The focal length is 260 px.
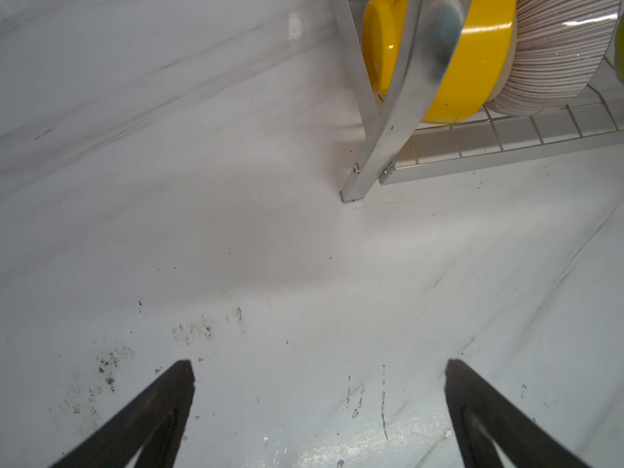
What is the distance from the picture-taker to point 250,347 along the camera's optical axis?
0.209 meters

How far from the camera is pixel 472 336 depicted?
0.729 feet

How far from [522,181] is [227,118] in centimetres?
28.9

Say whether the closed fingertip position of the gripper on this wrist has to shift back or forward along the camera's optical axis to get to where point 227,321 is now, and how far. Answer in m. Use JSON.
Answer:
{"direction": "forward", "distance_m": 0.116}

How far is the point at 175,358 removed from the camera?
0.671 feet

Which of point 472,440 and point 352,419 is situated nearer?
point 472,440

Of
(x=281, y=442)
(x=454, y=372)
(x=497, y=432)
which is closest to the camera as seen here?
(x=497, y=432)

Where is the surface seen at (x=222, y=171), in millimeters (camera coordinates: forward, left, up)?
(232, 78, 52)

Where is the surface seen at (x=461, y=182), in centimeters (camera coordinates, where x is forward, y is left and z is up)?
(24.6, -14.3, 4.6)

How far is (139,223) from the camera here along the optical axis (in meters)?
0.220

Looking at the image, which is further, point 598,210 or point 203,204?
point 598,210

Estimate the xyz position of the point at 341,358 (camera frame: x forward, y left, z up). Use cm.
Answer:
(21.2, -2.4, -9.3)

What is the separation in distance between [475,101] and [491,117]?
72 millimetres

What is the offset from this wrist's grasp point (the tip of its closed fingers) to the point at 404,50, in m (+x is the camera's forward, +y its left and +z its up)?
(0.001, -0.033, 0.113)

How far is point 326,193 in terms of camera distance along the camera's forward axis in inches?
9.26

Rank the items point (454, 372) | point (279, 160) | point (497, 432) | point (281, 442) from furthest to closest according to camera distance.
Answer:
point (279, 160)
point (281, 442)
point (454, 372)
point (497, 432)

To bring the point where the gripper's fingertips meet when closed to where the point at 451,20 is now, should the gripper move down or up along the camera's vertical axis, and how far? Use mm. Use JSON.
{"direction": "up", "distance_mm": 117}

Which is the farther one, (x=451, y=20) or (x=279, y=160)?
(x=279, y=160)

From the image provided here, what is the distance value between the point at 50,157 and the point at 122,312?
0.137 metres

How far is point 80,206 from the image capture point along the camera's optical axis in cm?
21.9

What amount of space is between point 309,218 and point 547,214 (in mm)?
231

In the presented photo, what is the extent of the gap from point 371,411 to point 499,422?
162mm

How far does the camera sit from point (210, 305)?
21.3 cm

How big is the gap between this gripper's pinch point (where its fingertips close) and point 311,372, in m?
0.125

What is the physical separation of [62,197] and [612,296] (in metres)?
0.489

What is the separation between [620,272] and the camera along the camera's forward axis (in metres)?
0.241

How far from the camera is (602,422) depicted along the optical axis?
0.712 ft
